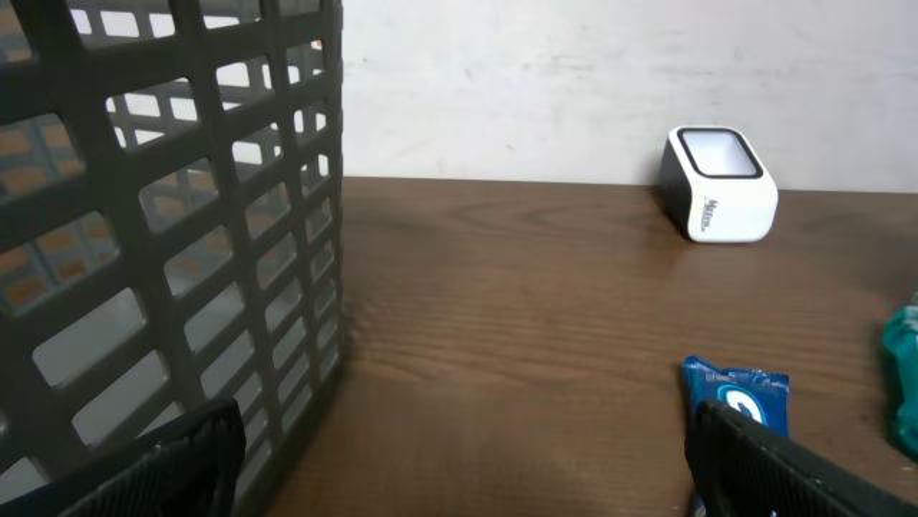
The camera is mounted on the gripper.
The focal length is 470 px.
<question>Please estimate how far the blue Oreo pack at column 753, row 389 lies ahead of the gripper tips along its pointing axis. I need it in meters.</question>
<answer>0.149 m</answer>
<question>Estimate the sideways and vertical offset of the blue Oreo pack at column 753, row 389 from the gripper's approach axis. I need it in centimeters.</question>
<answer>right by 18.0 cm, down by 12.5 cm</answer>
